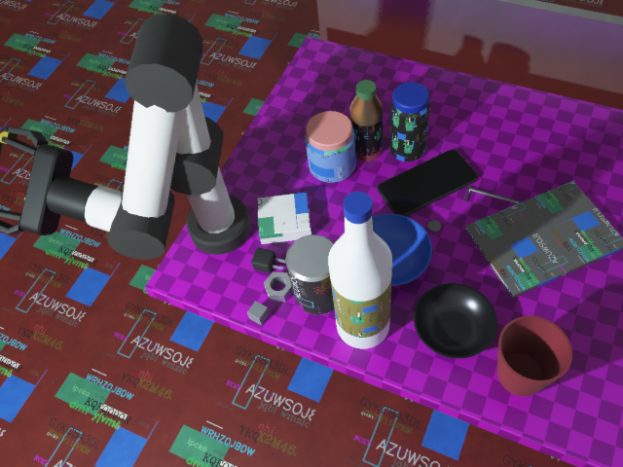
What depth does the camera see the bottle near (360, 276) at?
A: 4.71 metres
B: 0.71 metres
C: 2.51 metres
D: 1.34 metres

B

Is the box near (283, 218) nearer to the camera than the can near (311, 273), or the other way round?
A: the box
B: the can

B

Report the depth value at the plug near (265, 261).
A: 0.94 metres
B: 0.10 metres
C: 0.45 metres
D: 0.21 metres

A

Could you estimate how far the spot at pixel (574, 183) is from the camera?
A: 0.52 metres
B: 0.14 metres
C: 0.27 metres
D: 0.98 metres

D

